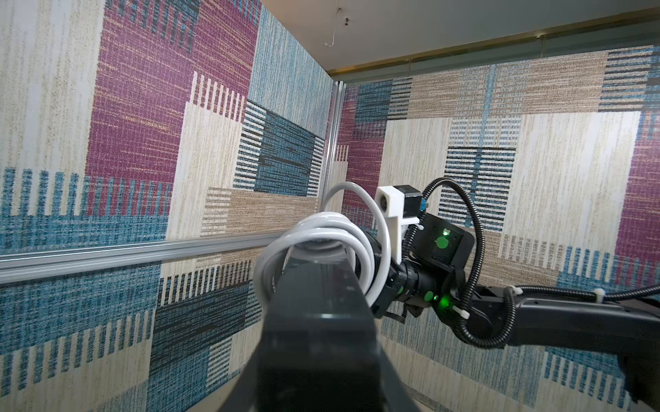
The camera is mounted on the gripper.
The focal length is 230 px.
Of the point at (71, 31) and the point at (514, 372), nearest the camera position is the point at (71, 31).
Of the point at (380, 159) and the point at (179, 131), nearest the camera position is the point at (179, 131).
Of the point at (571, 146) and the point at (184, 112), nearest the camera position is the point at (184, 112).
